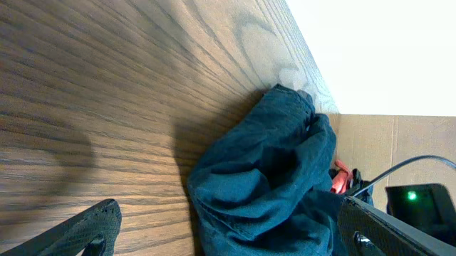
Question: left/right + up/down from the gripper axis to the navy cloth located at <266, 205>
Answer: Right: 29 mm / down: 58 mm

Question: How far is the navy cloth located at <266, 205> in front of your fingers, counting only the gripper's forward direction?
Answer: 62 mm

